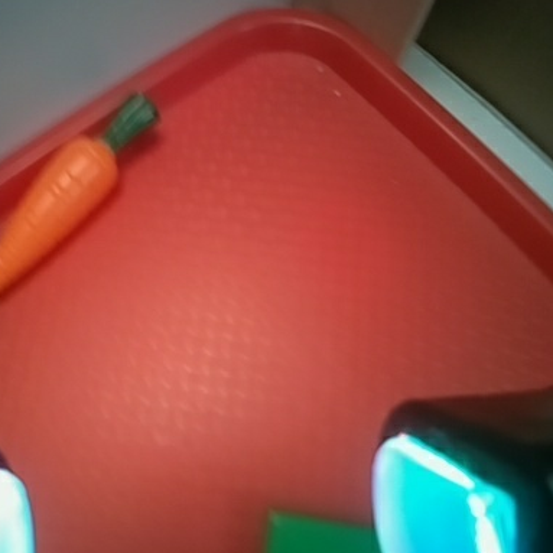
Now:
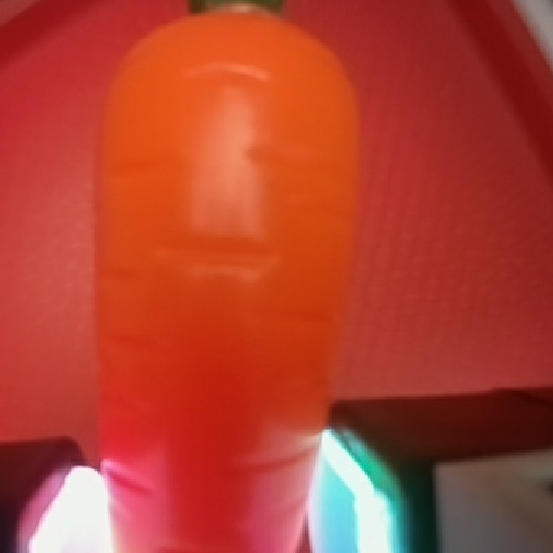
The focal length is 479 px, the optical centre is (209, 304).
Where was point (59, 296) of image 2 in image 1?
[76, 401]
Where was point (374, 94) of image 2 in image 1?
[348, 202]
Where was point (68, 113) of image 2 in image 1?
[86, 242]
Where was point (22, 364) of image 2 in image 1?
[38, 471]
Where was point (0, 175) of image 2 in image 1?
[27, 296]
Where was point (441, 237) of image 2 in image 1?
[436, 319]
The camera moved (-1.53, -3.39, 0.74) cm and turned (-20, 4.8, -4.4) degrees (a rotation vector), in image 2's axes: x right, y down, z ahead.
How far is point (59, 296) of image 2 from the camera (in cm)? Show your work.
Same point in image 1: (76, 401)
Lens distortion: small
Corrected for the turn = (76, 401) rotated by (20, -4.8, 4.4) degrees = (31, 220)
Disparity in y = 220 − 296 = -76 px
Pixels from centre = 220 − 304 = -84 px
Depth = (focal length × move down − pixels from centre × move ahead) / disparity = (479 × (-3.39) − (-84) × 0.74) / (-76) = (-1623.81 − (-62.16)) / (-76) = -1561.65 / (-76) = 20.5 cm
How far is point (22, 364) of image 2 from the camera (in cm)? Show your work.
Same point in image 1: (38, 471)
Lens distortion: small
Corrected for the turn = (38, 471) rotated by (20, -4.8, 4.4) degrees = (-4, 285)
Disparity in y = 285 − 364 = -79 px
Pixels from centre = 285 − 304 = -19 px
Depth = (focal length × move down − pixels from centre × move ahead) / disparity = (479 × (-3.39) − (-19) × 0.74) / (-79) = (-1623.81 − (-14.06)) / (-79) = -1609.75 / (-79) = 20.4 cm
